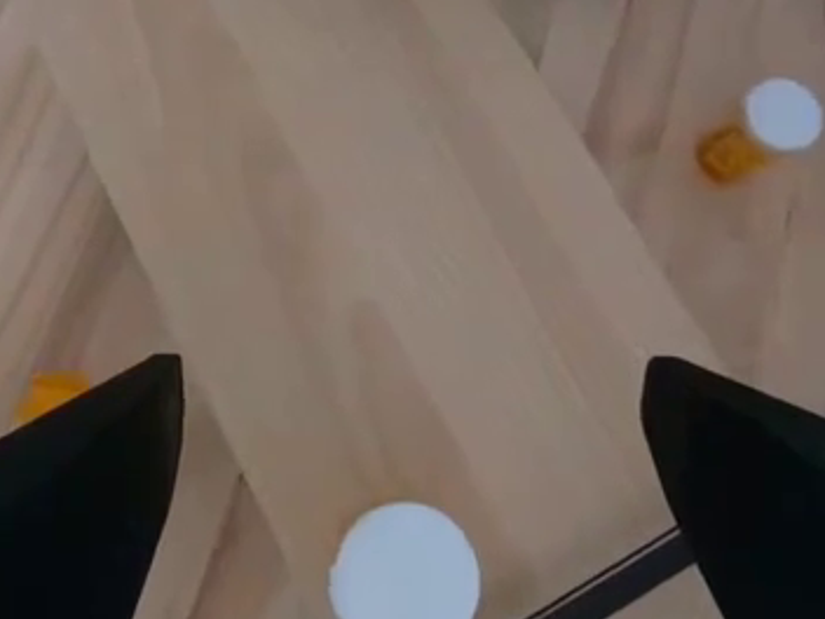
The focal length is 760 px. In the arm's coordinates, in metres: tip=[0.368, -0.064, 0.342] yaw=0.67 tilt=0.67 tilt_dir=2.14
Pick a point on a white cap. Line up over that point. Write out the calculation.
White cap: pixel (406, 580)
Where the gripper would land: (345, 469)
Error right in the picture ≈ 0.015 m
Error up in the picture ≈ -0.036 m
Picture right, in the arm's axes = (cos(yaw), sin(yaw)) = (cos(0.67), sin(0.67)) = (0.784, 0.621)
Picture up, in the arm's axes = (-sin(yaw), cos(yaw)) = (-0.621, 0.784)
Move = error right * picture right + error up * picture up = 0.015 * (0.784, 0.621) + (-0.036) * (-0.621, 0.784) = (0.034, -0.019) m
Goal = tip + move = (0.368, -0.064) + (0.034, -0.019) = (0.402, -0.083) m
Length of the move = sqrt(0.034^2 + (-0.019)^2) = 0.039 m
Lined up before moving (within 0.02 m)? 0.039 >= 0.02, so no
